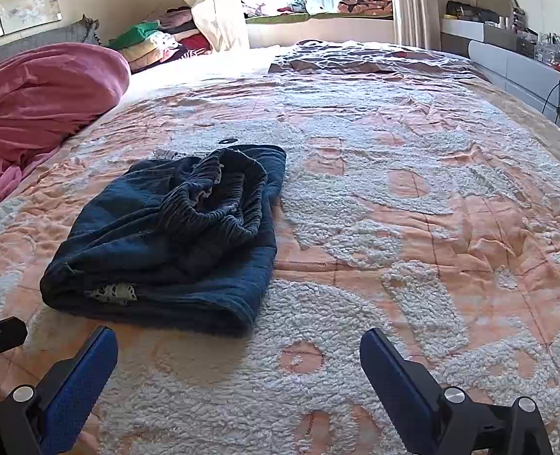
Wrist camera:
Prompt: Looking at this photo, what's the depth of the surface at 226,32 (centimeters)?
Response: Roughly 220.7 centimeters

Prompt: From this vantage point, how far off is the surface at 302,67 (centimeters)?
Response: Roughly 82.1 centimeters

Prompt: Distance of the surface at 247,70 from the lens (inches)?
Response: Roughly 37.9 inches

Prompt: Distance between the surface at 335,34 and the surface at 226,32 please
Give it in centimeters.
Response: Roughly 98.8 centimeters

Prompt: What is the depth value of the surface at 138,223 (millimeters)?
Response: Roughly 200 millimeters

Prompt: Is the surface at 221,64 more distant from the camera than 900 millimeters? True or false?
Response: True

